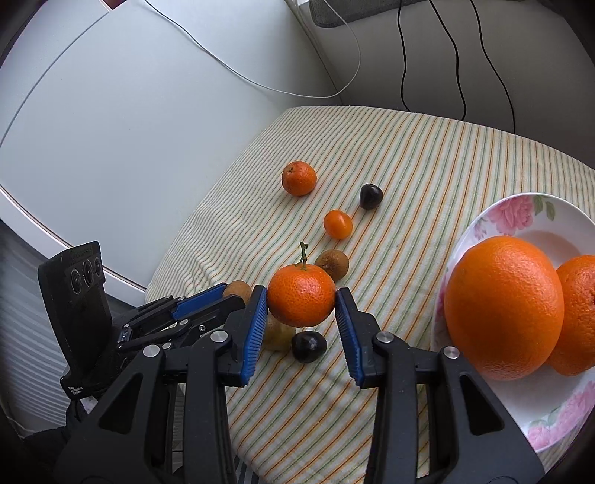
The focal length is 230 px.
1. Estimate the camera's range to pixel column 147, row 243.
13.1 in or so.
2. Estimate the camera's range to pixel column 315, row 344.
5.7 in or so.
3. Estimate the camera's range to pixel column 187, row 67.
10.5 in or so.
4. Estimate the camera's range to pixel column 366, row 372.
2.4 in or so.
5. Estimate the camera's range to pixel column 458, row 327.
3.2 in or so.
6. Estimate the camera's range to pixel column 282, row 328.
6.2 in or so.
